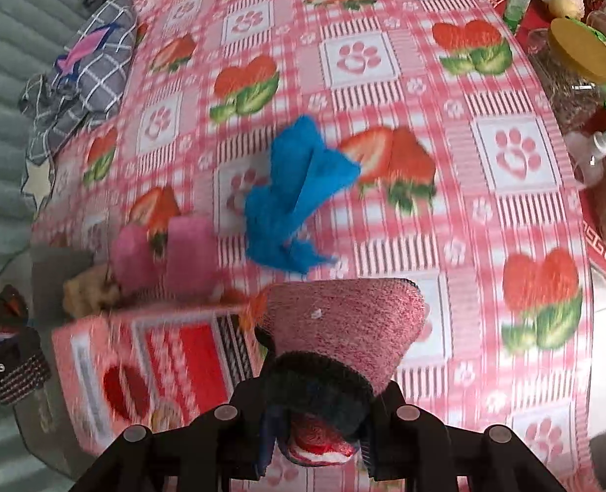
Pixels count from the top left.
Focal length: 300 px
Prompt: Find a dark cuff and give the pixel.
Response: (319, 383)

Prompt: How much distance separates the camera from point (447, 73) in cm?
Response: 22.3 centimeters

Prompt: How much farther into the scene does point (328, 230) lie than the pink printed box at (157, 369) in cm?
Response: 11.1 centimeters

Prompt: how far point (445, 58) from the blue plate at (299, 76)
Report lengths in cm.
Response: I'd need a view that shows the blue plate, and this one doesn't.

Prompt: How far away does point (150, 262) sit from the point where this was shot in cm?
Response: 29.4 centimeters

